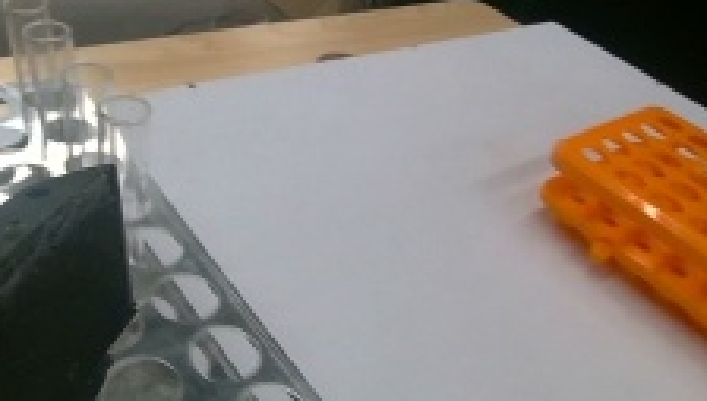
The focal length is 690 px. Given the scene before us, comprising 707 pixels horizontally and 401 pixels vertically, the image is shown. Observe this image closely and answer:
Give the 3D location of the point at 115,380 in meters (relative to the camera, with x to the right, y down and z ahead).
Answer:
(-0.060, 0.045, 0.176)

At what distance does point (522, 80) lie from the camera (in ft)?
1.793

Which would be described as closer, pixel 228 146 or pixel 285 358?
pixel 285 358

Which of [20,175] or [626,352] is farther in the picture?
[626,352]

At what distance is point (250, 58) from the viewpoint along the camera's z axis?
0.528 meters

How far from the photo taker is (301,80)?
0.474 meters

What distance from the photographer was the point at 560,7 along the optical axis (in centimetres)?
138.8

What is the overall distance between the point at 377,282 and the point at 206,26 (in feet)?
6.024

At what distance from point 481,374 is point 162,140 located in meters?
0.213

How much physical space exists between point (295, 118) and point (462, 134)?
11.4 cm

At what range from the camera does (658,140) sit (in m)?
0.404

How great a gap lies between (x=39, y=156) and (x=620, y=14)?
125.2cm

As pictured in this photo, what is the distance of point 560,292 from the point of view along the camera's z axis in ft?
1.154

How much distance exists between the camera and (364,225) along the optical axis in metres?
0.363

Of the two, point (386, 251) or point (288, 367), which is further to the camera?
point (386, 251)

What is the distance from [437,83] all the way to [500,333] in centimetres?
24.4

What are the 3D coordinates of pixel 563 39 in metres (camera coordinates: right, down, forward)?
(0.199, -0.152, 0.636)

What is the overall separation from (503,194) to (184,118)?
19.5 centimetres

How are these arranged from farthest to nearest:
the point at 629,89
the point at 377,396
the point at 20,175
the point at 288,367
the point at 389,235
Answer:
1. the point at 629,89
2. the point at 389,235
3. the point at 377,396
4. the point at 20,175
5. the point at 288,367

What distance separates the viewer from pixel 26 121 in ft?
0.825

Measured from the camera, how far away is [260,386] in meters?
0.184

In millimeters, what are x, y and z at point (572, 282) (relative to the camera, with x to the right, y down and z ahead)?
(116, 43, 360)

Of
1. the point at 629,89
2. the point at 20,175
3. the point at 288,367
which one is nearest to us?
the point at 288,367
